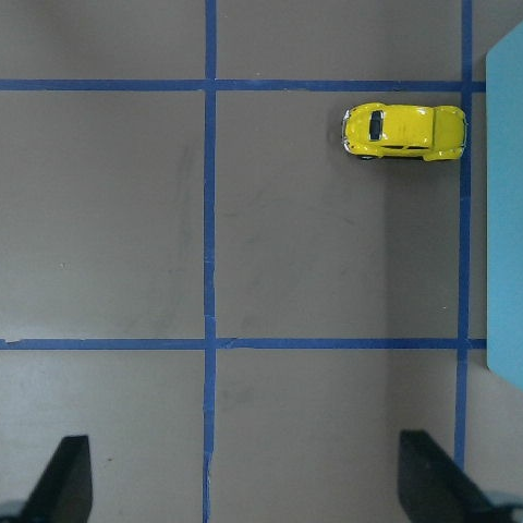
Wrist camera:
Shift the hand to face the car near (379, 130): how much over and up or down (inches)? Answer: right: 5.5 in, then up: 5.5 in
How much does the wrist need to advance for the fingertips to be even with the car near (379, 130) (inches)? Answer: 11.6 in
